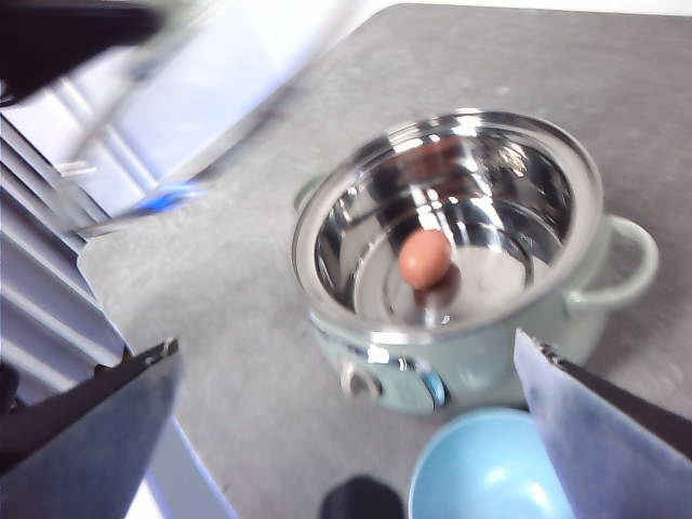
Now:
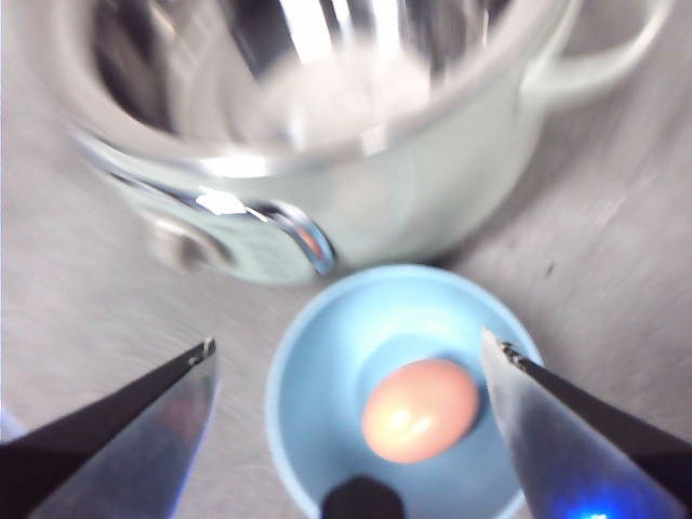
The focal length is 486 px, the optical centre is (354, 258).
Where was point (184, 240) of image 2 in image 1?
[355, 377]
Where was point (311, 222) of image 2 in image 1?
[434, 371]
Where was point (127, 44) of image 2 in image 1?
[329, 254]
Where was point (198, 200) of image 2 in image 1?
[366, 352]
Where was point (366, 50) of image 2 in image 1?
[478, 253]
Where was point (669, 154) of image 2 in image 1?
out of view
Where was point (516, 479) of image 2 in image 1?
on the gripper
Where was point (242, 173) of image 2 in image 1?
[397, 339]
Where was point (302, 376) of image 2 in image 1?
[422, 483]
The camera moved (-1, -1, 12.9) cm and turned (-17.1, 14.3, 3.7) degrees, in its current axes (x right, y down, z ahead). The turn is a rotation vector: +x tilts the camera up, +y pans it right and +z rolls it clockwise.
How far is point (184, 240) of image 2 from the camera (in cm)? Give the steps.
In image 1: (355, 377)
Lens distortion: small
Without the rotation = (355, 377) rotated by (17.1, -14.3, -3.7) degrees = (235, 234)
Disparity in x = 235 - 184 = 51 px
Pixels from centre = 235 - 354 = -119 px
Depth = (focal length × move right - pixels from centre × move ahead) / disparity = (486 × (-1) - (-119) × 12.9) / 51 = (-486 - (-1535.1)) / 51 = 1049.1 / 51 = 20.6 cm
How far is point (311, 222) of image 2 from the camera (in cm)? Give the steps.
In image 1: (434, 371)
Lens distortion: small
Without the rotation = (434, 371) rotated by (17.1, -14.3, -3.7) degrees = (313, 222)
Disparity in x = 313 - 311 = 2 px, too small to triangulate
Estimated depth ≈ 19.4 cm
